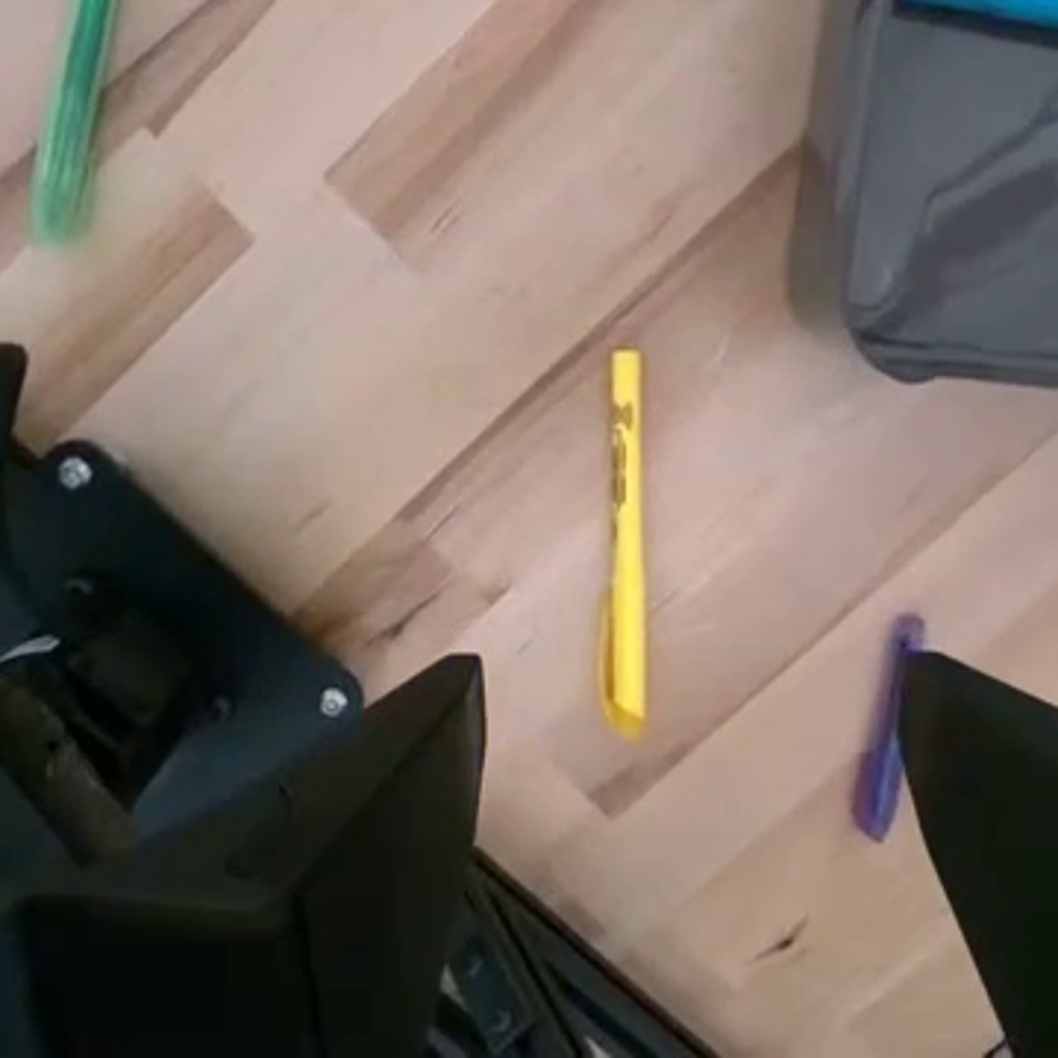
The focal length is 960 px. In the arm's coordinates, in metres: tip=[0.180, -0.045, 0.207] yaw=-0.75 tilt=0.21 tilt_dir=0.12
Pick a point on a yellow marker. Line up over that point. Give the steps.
Yellow marker: at (621, 621)
Where the gripper would land: (557, 473)
Offset right in the picture: about 0.022 m
Offset up in the picture: about -0.052 m
Picture right, in the arm's axes = (cos(yaw), sin(yaw)) = (cos(-0.75), sin(-0.75)) = (0.732, -0.682)
Picture up, in the arm's axes = (-sin(yaw), cos(yaw)) = (0.682, 0.732)
Move = offset right * picture right + offset up * picture up = 0.022 * (0.732, -0.682) + (-0.052) * (0.682, 0.732) = (-0.019, -0.053) m
Target = tip + move = (0.180, -0.045) + (-0.019, -0.053) = (0.161, -0.098) m
Length of the move = sqrt((-0.019)^2 + (-0.053)^2) = 0.056 m
Lined up to begin with (within 0.02 m)? 0.056 >= 0.02, so no
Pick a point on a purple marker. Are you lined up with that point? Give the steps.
Purple marker: at (877, 774)
Where the gripper would land: (557, 473)
Offset right in the picture: about 0.120 m
Offset up in the picture: about -0.116 m
Picture right, in the arm's axes = (cos(yaw), sin(yaw)) = (cos(-0.75), sin(-0.75)) = (0.732, -0.682)
Picture up, in the arm's axes = (-sin(yaw), cos(yaw)) = (0.682, 0.732)
Move = offset right * picture right + offset up * picture up = 0.120 * (0.732, -0.682) + (-0.116) * (0.682, 0.732) = (0.009, -0.167) m
Target = tip + move = (0.180, -0.045) + (0.009, -0.167) = (0.189, -0.212) m
Length of the move = sqrt(0.009^2 + (-0.167)^2) = 0.167 m
Lined up (within 0.02 m)? 0.167 >= 0.02, so no
